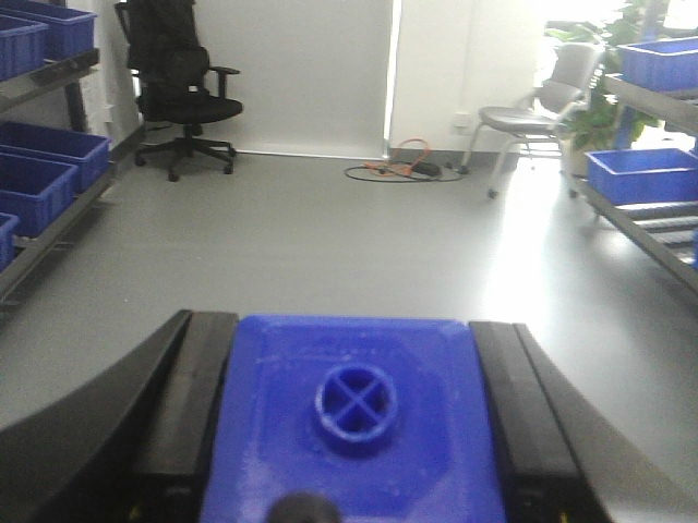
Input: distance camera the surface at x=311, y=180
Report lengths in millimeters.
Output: about 3169mm
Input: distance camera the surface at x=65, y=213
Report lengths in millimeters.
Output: about 2084mm
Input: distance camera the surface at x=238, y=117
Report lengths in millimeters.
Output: about 3462mm
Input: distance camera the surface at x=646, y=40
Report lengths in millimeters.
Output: about 2499mm
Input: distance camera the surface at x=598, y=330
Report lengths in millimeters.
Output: about 1917mm
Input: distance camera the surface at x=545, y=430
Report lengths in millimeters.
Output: about 82mm
